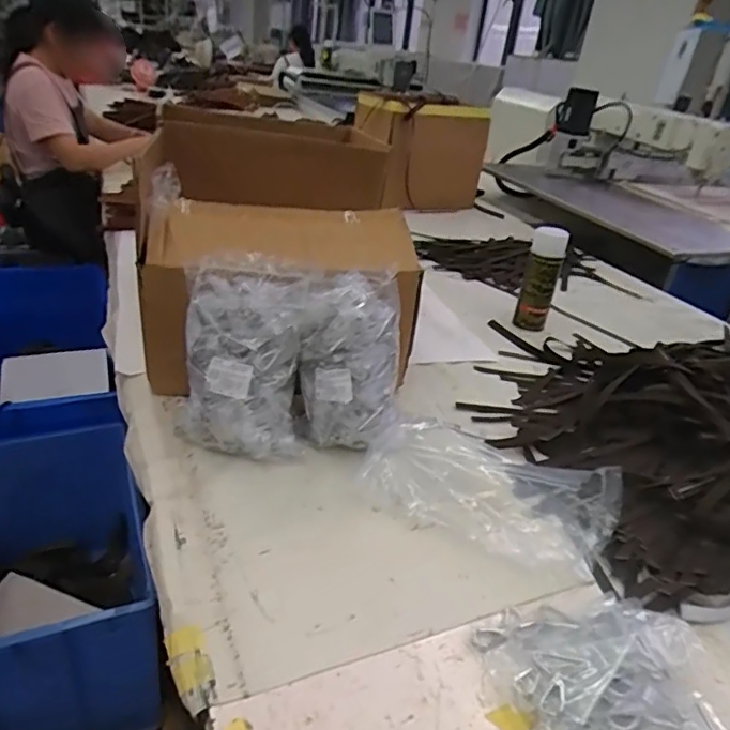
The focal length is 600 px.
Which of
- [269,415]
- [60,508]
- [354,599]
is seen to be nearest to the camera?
[354,599]

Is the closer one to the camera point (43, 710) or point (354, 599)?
point (354, 599)

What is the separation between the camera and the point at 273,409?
72.3cm

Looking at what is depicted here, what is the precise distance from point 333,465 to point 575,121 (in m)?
1.785

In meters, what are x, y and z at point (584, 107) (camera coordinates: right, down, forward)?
(0.742, -0.868, 2.014)

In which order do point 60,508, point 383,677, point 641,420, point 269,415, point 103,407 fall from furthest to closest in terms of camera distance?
1. point 60,508
2. point 103,407
3. point 641,420
4. point 269,415
5. point 383,677

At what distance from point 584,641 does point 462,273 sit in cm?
102.7

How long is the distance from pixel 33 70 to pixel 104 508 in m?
1.303

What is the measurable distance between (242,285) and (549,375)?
0.576 metres

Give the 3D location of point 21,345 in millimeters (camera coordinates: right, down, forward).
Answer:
(-1168, -67, 2033)

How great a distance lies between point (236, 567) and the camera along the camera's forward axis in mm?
592

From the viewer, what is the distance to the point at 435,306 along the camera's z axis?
1.180m

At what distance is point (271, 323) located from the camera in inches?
28.22

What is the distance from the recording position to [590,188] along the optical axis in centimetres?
214.6

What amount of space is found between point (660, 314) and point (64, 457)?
4.583ft

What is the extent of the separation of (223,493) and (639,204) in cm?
187.2

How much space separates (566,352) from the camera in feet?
3.622

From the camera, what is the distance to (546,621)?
0.569 m

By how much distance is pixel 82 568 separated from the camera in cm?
143.5

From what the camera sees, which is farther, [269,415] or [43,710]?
[43,710]

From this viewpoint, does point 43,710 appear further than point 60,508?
No

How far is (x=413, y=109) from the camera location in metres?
1.717

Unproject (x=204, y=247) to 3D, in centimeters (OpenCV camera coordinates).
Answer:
(-22.0, -16.1, 81.9)
